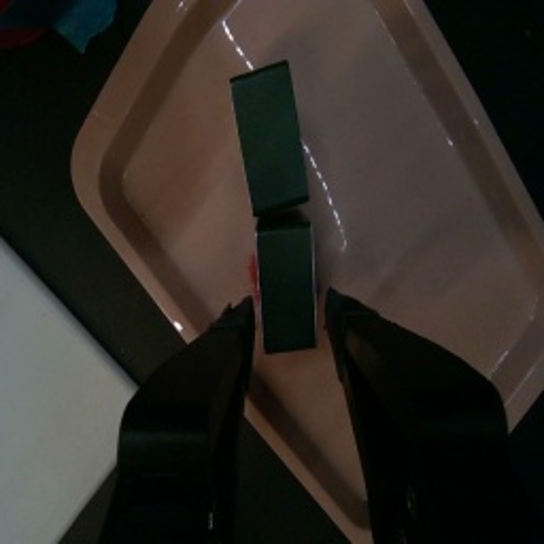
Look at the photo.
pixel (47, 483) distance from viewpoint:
163 mm
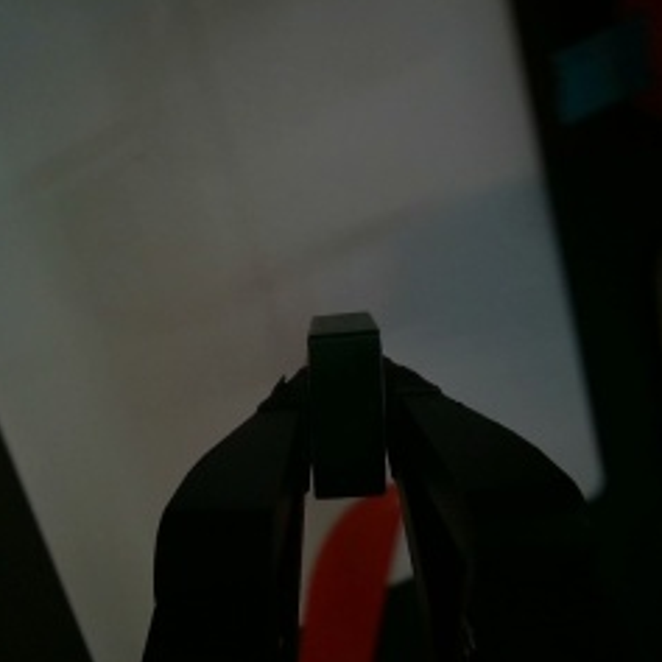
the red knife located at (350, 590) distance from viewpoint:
219 mm
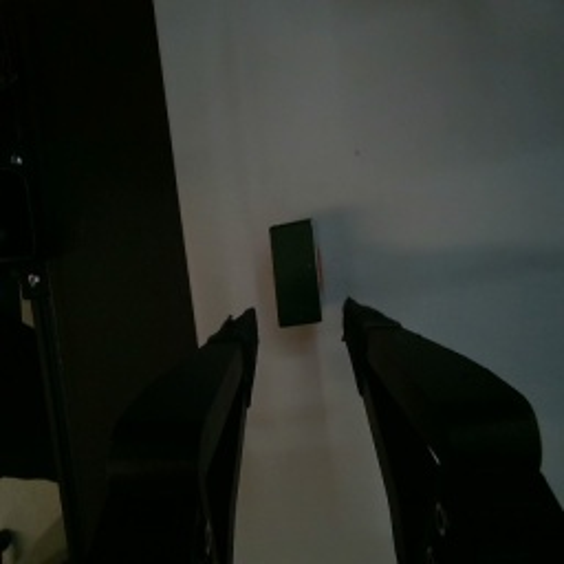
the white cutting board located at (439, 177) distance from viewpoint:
183 mm
